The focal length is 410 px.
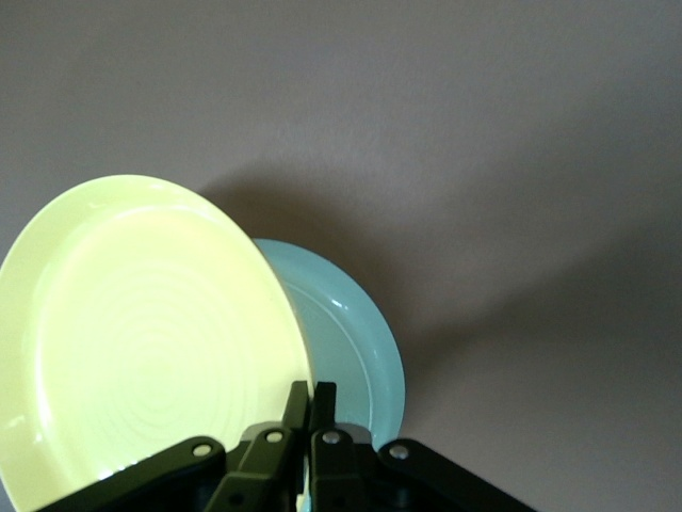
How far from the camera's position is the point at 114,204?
0.601 ft

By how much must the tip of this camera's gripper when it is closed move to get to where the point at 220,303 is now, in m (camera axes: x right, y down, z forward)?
(-0.043, -0.040, 0.015)

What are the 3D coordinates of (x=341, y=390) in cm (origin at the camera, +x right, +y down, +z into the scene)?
(-0.1, 7.4, 23.0)

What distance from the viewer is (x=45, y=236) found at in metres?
0.189

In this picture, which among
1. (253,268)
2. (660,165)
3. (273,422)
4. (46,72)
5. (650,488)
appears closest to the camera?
(273,422)

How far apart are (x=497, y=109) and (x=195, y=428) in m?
0.212

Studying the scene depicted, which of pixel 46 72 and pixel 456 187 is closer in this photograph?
pixel 456 187

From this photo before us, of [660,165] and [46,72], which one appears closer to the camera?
[660,165]

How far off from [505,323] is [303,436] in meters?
0.140

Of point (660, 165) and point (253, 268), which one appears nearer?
point (253, 268)

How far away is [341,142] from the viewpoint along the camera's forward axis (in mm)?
230

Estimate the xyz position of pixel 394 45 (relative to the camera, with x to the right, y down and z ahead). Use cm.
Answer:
(2.7, -11.1, 21.5)

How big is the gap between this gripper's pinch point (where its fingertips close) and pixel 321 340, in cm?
6.8

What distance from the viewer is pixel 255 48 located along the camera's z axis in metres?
0.234

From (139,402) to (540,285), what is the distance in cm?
20.9

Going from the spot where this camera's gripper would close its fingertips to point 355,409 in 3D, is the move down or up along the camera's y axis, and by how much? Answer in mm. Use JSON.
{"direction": "down", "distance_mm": 25}

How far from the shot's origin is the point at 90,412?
20.4 cm

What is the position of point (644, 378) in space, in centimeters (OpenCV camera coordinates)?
(15.4, 6.2, 20.9)

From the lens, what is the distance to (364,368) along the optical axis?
0.748 feet

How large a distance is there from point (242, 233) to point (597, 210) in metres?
0.171

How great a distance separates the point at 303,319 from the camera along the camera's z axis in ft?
0.762

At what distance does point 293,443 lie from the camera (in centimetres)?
11.7

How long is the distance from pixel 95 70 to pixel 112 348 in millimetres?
182

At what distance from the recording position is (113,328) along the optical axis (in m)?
0.196

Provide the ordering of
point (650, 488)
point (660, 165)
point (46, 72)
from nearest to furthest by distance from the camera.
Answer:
1. point (660, 165)
2. point (650, 488)
3. point (46, 72)

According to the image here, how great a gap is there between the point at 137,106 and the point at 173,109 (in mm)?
26

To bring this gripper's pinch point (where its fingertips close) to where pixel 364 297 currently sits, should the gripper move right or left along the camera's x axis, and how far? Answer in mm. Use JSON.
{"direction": "right", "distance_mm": 23}
